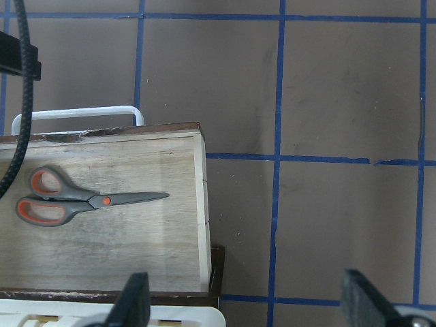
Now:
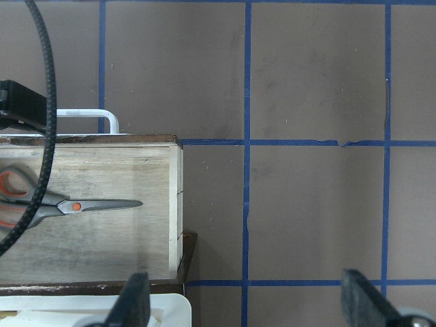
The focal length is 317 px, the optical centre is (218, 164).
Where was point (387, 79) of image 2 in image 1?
[422, 98]
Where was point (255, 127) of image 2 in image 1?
[285, 143]
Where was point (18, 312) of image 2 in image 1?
[59, 317]
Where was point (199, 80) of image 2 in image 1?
[232, 95]
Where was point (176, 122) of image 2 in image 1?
[208, 136]
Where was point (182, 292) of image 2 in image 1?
[217, 306]
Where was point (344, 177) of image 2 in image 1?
[375, 196]
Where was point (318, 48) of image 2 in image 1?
[351, 66]
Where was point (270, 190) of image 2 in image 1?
[299, 206]
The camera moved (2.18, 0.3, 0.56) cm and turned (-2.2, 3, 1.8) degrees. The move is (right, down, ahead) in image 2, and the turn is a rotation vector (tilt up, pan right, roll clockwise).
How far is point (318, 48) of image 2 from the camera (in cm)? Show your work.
In image 1: (351, 66)
Lens distortion: small
With the camera's turn undone = (351, 66) rotated by (2.2, -3, -1.8) degrees = (330, 51)
Disparity in x = 330 - 318 = 12 px
Pixels from centre = 330 - 218 = 112 px
Depth = (focal length × move right - pixels from centre × move ahead) / disparity = (317 × 2.18 - 112 × 0.56) / 12 = (691.06 - 62.72) / 12 = 628.34 / 12 = 52.4 cm
